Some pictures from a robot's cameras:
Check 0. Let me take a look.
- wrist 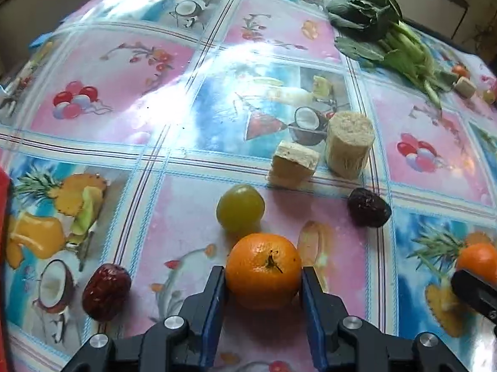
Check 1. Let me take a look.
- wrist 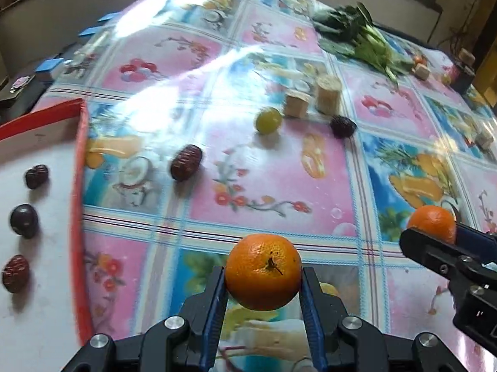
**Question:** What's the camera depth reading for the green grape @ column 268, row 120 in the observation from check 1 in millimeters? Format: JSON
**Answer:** {"answer_mm": 220}

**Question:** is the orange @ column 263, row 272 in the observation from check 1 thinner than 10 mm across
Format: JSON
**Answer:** {"answer": false}

